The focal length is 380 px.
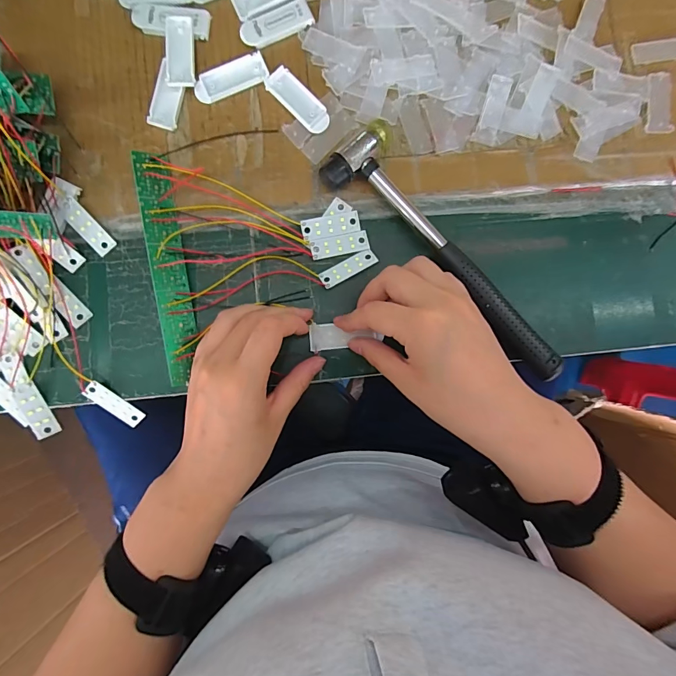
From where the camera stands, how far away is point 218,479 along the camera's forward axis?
0.24m

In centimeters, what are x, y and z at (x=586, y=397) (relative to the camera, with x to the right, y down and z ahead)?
(38.7, 9.3, 62.3)

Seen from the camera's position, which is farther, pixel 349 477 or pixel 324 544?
pixel 349 477

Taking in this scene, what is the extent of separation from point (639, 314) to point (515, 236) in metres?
0.12

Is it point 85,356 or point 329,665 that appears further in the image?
point 85,356

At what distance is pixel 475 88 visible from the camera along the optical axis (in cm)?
30.4

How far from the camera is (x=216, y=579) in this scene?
269mm

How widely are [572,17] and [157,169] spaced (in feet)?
1.16

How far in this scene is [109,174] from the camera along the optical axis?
0.29 metres

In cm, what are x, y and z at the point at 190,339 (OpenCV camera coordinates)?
(-11.1, 0.1, 28.2)

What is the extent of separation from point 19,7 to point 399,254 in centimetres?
35.2

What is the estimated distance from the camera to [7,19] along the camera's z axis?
286 millimetres

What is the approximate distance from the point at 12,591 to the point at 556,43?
0.97m

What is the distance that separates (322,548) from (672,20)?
0.49 meters

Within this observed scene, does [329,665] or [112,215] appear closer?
[329,665]

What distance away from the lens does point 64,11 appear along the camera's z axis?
0.952 ft

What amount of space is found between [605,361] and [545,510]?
3.548ft

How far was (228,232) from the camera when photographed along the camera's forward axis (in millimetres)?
299

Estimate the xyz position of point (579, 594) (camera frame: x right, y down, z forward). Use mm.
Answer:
(129, 137, 212)

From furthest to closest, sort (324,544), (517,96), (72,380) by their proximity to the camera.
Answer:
(517,96) > (72,380) > (324,544)

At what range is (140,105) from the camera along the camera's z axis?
11.56 inches

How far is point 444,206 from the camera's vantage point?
1.034 ft

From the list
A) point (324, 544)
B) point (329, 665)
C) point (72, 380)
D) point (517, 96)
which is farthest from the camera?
point (517, 96)
